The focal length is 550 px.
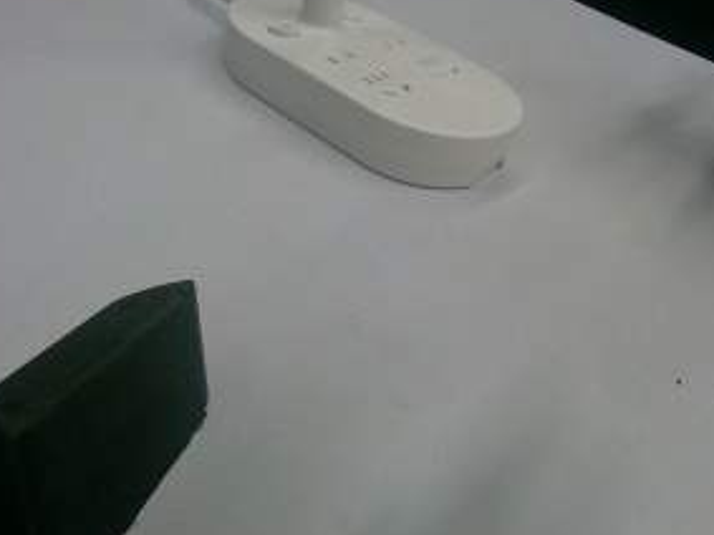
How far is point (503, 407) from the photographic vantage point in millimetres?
181

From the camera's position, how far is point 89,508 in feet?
0.215

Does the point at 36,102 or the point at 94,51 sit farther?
the point at 94,51

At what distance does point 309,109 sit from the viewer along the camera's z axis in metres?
0.273

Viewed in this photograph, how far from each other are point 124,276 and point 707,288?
251 mm

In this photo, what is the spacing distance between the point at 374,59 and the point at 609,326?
7.01 inches

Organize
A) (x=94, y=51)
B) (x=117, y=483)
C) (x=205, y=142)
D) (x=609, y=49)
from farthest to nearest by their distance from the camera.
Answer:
(x=609, y=49)
(x=94, y=51)
(x=205, y=142)
(x=117, y=483)

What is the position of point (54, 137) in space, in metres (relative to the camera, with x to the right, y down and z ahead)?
(-0.127, -0.055, 0.247)

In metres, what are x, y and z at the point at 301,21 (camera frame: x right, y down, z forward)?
(-0.029, -0.134, 0.302)

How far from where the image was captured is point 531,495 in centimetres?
16.0

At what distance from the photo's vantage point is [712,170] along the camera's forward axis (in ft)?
1.086

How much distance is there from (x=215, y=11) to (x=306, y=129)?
14.4 cm

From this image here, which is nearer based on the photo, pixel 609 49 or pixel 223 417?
pixel 223 417

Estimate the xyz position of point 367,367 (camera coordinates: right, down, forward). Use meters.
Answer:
(0.004, 0.033, 0.185)

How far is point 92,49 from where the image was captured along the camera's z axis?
30.7 centimetres

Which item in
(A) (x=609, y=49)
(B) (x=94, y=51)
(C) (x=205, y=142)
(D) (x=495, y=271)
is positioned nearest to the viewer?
(D) (x=495, y=271)

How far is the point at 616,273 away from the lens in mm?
241

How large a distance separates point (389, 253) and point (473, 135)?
0.229 ft

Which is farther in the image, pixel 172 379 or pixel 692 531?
pixel 692 531

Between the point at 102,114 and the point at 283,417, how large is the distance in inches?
6.97

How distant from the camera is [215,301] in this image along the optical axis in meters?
0.196

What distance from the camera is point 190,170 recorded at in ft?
0.806

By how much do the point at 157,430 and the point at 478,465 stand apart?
0.379 ft
